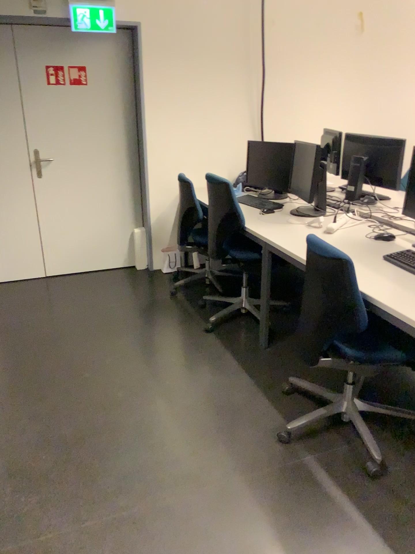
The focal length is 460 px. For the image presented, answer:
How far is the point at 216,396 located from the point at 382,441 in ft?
2.76

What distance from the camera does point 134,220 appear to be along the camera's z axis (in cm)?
417

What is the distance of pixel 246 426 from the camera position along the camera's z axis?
2215 mm

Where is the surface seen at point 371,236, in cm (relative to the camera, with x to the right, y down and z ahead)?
(97, -21, 270)

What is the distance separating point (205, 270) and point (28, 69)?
2.08 m

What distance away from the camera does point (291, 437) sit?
2.10 m

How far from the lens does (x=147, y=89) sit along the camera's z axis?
145 inches

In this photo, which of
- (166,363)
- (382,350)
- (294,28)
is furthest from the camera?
(294,28)

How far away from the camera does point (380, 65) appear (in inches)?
171

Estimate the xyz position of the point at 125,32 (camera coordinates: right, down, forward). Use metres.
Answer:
(-0.64, -1.87, 3.60)

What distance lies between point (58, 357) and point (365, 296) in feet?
6.09

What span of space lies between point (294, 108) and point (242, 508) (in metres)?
3.49

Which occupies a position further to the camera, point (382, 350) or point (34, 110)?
point (34, 110)

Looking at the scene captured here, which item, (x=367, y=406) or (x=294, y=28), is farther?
(x=294, y=28)

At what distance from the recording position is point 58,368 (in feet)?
8.84

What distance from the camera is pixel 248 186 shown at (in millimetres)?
3797

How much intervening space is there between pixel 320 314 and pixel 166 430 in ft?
3.05

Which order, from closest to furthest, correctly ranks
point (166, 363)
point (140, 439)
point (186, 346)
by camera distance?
point (140, 439) → point (166, 363) → point (186, 346)

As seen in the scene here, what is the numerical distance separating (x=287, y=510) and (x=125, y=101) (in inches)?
129

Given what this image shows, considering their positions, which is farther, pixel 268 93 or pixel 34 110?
pixel 268 93

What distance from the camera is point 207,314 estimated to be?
3314 millimetres

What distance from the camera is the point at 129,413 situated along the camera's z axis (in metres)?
2.31

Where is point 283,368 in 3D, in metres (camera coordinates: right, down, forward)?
(0.45, 0.57, 2.69)
